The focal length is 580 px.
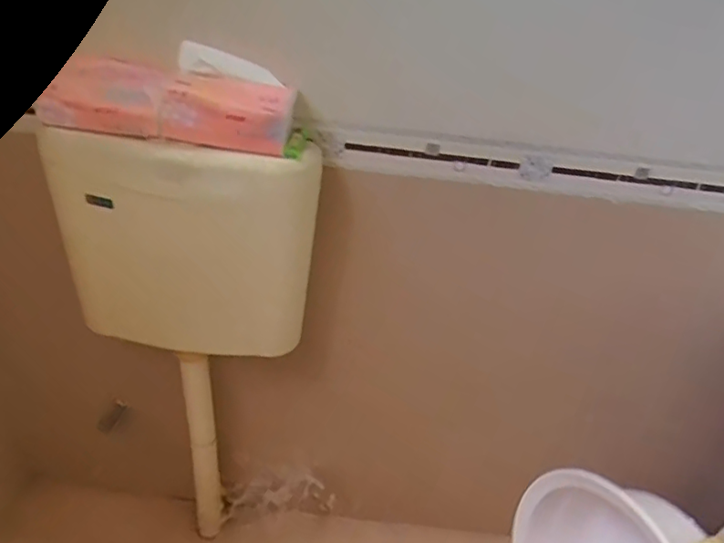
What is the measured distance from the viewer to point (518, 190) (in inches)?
34.49

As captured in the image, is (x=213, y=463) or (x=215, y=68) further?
(x=213, y=463)

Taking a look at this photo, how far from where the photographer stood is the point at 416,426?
126.5 centimetres

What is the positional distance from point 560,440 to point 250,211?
2.968 feet

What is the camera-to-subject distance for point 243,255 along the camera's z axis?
0.838 metres

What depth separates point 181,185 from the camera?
0.777m

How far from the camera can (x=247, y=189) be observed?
0.775m

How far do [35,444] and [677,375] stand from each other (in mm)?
1341

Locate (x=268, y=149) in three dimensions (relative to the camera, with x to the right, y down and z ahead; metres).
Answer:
(-0.120, -0.157, 0.748)

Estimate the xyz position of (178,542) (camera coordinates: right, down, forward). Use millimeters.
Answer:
(-399, 588, 1268)

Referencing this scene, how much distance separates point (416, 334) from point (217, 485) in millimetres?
537

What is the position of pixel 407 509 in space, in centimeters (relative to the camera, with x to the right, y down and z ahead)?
(10.3, 54.3, 133.8)

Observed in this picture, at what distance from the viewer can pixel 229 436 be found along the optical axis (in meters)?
1.179

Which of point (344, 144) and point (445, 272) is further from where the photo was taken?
point (445, 272)

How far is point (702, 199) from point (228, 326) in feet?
2.427

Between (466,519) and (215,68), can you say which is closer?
(215,68)

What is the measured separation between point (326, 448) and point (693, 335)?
2.461 feet

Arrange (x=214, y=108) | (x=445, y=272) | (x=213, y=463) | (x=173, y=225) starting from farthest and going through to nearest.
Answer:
(x=213, y=463) → (x=445, y=272) → (x=173, y=225) → (x=214, y=108)

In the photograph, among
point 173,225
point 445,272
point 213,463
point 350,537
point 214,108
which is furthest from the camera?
point 350,537

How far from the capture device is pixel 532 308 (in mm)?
1125

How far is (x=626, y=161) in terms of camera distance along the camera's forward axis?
32.10 inches

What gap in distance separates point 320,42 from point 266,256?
18.33 inches

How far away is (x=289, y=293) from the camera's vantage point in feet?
2.921
